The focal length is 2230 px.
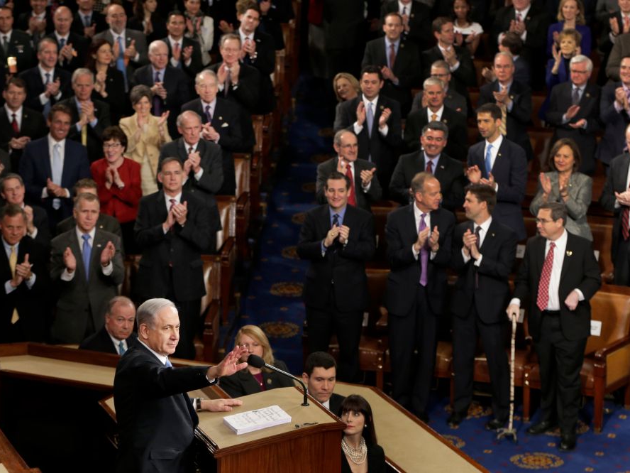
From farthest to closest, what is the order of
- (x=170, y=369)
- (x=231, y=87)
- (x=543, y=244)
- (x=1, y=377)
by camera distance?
(x=231, y=87) → (x=543, y=244) → (x=1, y=377) → (x=170, y=369)

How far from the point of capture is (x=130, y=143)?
44.4ft

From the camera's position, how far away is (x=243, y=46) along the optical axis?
15824 mm

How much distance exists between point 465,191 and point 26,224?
2665 mm

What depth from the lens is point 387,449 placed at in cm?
913

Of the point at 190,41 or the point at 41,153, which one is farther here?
the point at 190,41

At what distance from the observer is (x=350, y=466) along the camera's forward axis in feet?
27.8

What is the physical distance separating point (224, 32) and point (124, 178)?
456 centimetres

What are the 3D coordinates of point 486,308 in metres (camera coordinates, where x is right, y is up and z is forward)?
(0.90, -0.38, 11.73)

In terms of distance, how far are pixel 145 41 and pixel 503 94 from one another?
3146 millimetres

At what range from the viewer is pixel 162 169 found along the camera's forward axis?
38.6ft

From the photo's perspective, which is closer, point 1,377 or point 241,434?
point 241,434

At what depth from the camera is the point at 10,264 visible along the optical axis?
38.0ft

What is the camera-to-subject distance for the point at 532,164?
15.3 meters

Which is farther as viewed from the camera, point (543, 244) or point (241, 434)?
point (543, 244)

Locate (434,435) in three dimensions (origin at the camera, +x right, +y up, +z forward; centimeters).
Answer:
(50, -84, 941)

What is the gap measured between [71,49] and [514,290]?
5050 millimetres

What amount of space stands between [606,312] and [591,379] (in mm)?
720

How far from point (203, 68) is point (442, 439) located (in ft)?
23.9

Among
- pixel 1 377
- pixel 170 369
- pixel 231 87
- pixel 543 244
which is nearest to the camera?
pixel 170 369

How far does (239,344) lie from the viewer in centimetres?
950

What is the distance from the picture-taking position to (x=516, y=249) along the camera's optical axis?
502 inches

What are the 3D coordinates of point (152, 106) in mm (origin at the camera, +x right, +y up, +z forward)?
(-1074, 862, 14780)
